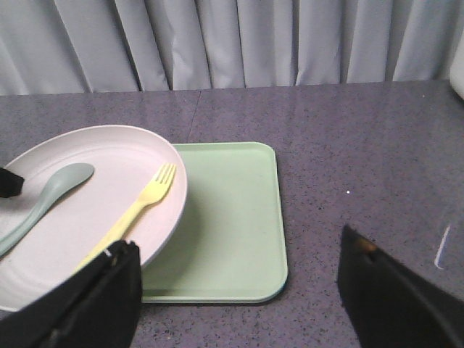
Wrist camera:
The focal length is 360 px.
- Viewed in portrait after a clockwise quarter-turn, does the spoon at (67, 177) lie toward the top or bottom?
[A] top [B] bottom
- [A] top
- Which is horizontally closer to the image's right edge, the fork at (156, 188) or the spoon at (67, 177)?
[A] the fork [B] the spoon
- [A] the fork
